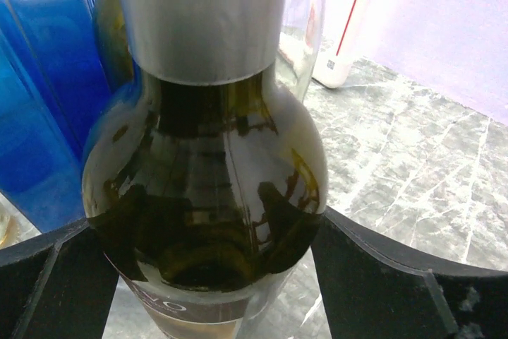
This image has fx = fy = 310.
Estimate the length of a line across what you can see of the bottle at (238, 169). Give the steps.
Actual size ≈ 7.2 cm
Opposite edges: (84, 169), (326, 169)
Size in the image = 326 − 84 = 242 px
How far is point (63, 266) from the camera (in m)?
0.089
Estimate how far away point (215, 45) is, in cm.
5.6
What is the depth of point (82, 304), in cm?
10.0
